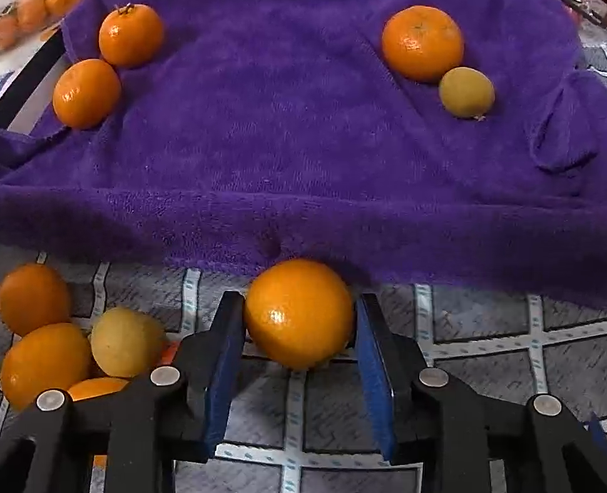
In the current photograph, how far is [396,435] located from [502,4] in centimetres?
24.4

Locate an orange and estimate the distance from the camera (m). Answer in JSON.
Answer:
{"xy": [422, 42], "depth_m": 0.157}

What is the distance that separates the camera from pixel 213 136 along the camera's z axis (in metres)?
0.173

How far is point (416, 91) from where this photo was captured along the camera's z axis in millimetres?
170

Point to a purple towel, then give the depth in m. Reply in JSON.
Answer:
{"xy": [293, 156], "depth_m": 0.162}

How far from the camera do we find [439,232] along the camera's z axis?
0.354ft

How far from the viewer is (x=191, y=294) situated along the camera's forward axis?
5.49 inches

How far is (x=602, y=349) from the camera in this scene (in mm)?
107

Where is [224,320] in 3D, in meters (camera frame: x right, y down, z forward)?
(-0.021, 0.020, 0.104)

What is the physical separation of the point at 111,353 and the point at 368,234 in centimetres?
9.1

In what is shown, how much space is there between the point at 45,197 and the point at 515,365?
0.602 feet

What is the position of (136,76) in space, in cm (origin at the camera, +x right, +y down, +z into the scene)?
(-10.4, -10.3, 20.5)

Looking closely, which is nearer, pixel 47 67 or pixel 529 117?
pixel 529 117

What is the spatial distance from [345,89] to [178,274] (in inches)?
4.58

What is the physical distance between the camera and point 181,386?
0.253 ft

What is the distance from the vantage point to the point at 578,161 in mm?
124

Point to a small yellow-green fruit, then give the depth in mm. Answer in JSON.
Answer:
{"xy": [466, 92], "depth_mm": 150}

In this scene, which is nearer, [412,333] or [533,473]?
[533,473]

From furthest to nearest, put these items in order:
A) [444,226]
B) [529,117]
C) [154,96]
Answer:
[154,96] → [529,117] → [444,226]

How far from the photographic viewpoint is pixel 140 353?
0.115 meters
